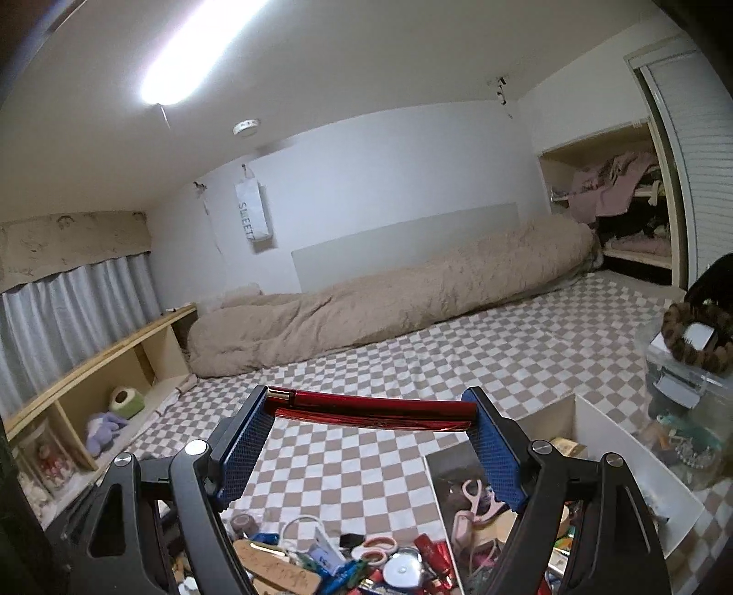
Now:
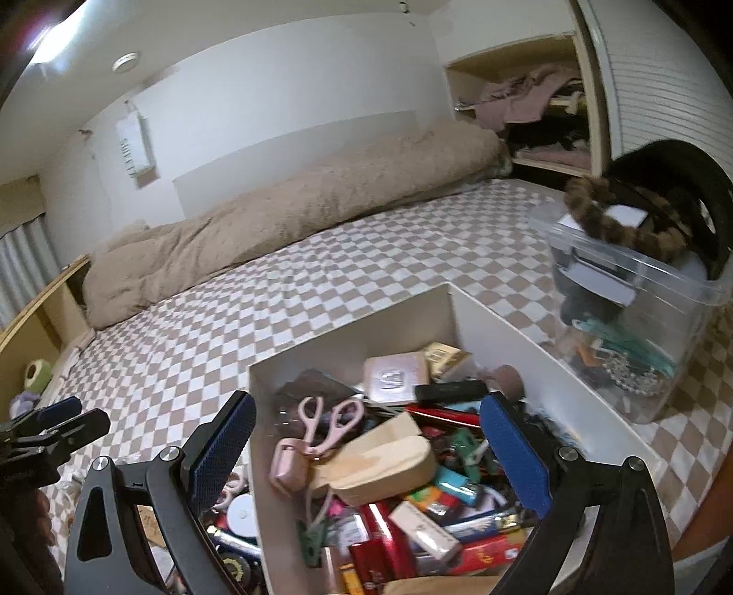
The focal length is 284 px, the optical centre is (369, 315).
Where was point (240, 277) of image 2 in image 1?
[363, 359]
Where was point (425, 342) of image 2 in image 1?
[552, 437]
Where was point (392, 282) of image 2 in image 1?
[515, 381]
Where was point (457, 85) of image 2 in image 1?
[550, 174]
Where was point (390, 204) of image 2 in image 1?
[501, 301]
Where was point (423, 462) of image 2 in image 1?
[564, 520]
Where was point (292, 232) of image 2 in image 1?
[414, 322]
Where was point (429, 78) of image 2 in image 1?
[525, 168]
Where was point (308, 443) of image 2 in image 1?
[474, 513]
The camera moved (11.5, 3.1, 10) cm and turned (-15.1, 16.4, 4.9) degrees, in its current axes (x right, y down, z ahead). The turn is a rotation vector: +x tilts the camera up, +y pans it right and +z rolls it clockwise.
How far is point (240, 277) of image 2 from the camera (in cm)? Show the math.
Same point in image 1: (363, 359)
Lens distortion: too large to triangulate
Depth by eye ≈ 82.6 cm
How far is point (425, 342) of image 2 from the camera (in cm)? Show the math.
Same point in image 1: (552, 437)
Lens distortion: too large to triangulate
Depth by eye ≈ 36.0 cm
